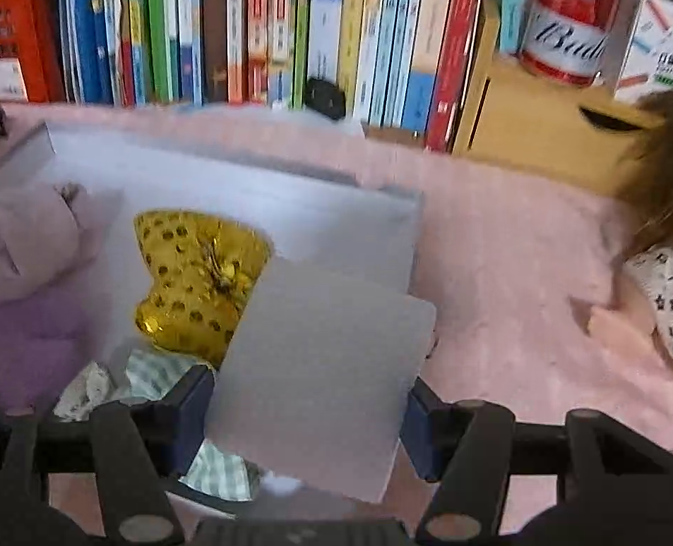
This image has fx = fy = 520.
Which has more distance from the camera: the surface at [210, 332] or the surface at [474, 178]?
the surface at [474, 178]
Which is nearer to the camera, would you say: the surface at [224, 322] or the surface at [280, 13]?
the surface at [224, 322]
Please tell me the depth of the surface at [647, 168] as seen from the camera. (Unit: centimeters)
39.9 cm
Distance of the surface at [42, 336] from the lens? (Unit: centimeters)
22.5 cm
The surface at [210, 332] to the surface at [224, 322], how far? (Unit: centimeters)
0.8 cm
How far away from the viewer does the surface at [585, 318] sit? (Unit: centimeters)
32.2 cm
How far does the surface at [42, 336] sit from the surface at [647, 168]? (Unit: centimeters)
46.7 cm
